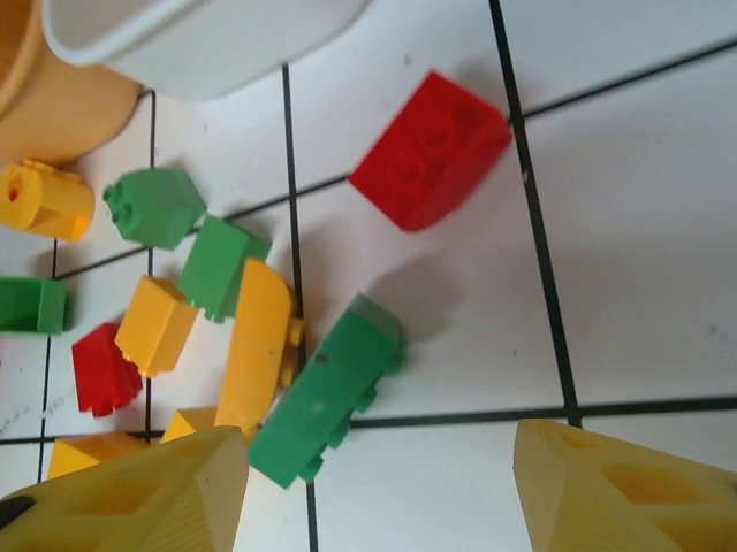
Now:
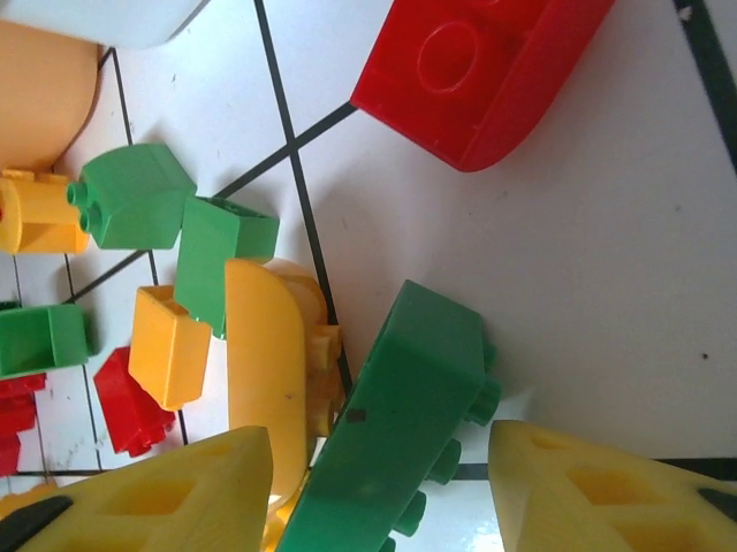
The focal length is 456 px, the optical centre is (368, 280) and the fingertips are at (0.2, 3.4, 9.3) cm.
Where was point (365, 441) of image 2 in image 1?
[323, 375]
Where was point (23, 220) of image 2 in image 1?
[40, 204]
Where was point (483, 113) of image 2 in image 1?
[419, 202]
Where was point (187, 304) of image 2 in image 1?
[187, 291]
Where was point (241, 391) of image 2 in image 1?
[238, 347]
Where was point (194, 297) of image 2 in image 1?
[196, 286]
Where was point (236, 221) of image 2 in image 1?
[245, 238]
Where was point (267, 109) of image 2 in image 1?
[278, 167]
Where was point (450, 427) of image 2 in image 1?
[373, 372]
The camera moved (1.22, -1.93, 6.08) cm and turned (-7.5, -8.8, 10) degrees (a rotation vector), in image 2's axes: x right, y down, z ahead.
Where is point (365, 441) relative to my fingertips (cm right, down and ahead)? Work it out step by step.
Same point in image 1: (323, 375)
Lens distortion: small
With the camera's turn undone = (323, 375) rotated by (7.5, 8.8, -10) degrees = (405, 314)
Disparity in y = 314 − 441 = -127 px
Pixels from centre = 314 − 280 = 34 px
Depth = (focal length × move down − pixels from centre × move ahead) / disparity = (456 × (-1.93) − 34 × 6.08) / (-127) = (-880.08 − 206.72) / (-127) = -1086.8 / (-127) = 8.6 cm
Right of the camera = (x − centre x) × depth / focal length = (365 − 368) × 8.6 / 456 = -0.1 cm
Down from the camera = (y − centre y) × depth / focal length = (441 − 280) × 8.6 / 456 = 3.0 cm
Offset = (right, down, depth) − fingertips = (-0.1, 3.0, 8.6) − (0.2, 3.4, 9.3) = (-0.3, -0.4, -0.7) cm
If I closed now, would that point be between the fingertips? yes
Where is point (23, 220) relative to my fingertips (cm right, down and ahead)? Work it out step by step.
Same point in image 1: (40, 204)
Lens distortion: small
With the camera's turn undone = (40, 204) rotated by (7.5, 8.8, -10) degrees = (118, 200)
Disparity in x = 118 − 23 = 95 px
Pixels from centre = 118 − 368 = -250 px
Depth = (focal length × move right − pixels from centre × move ahead) / disparity = (456 × 1.22 − (-250) × 6.08) / 95 = (556.32 − (-1520)) / 95 = 2076.32 / 95 = 21.9 cm
Right of the camera ≈ -16.8 cm
Down from the camera ≈ -3.0 cm
Offset = (right, down, depth) − fingertips = (-16.8, -3.0, 21.9) − (0.2, 3.4, 9.3) = (-17.0, -6.4, 12.6) cm
If I closed now, would that point be between the fingertips? no
